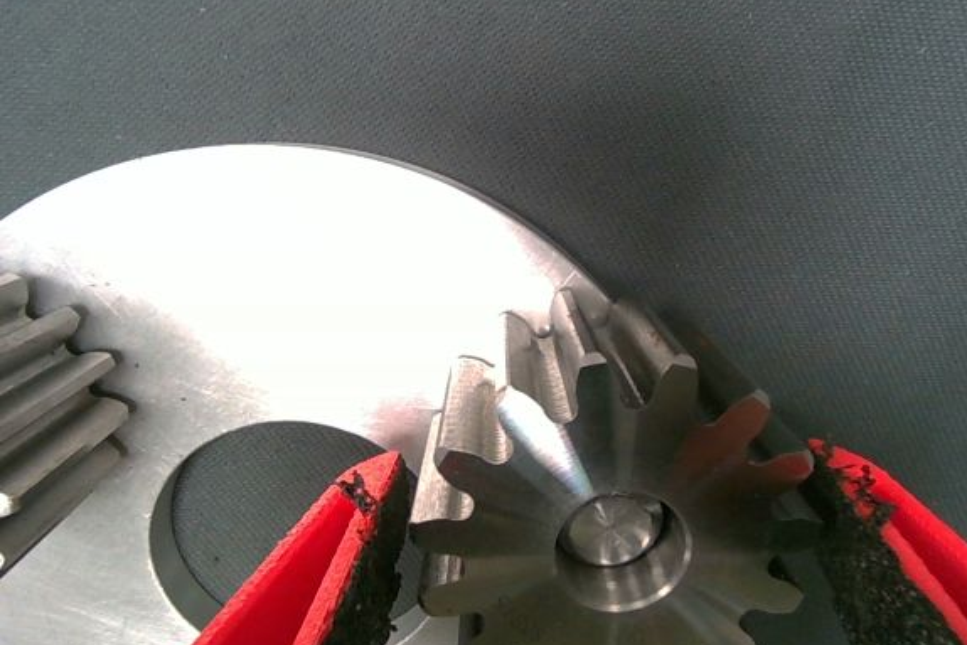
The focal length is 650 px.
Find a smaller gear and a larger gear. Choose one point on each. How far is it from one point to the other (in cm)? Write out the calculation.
Smaller gear: at (58, 423), depth ≈ 8.9 cm
Larger gear: at (593, 522), depth ≈ 8.2 cm
Gap across the image ≈ 7.5 cm
Depth gap = 8.9 − 8.2 = 0.7 cm
Straight-line distance = √(gap across the image² + depth gap²) = √(7.5² + 0.7²) = 7.5 cm
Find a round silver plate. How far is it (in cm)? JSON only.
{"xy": [263, 283], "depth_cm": 9.6}
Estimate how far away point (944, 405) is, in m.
0.12
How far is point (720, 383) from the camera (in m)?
0.08
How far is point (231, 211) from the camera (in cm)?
9.3
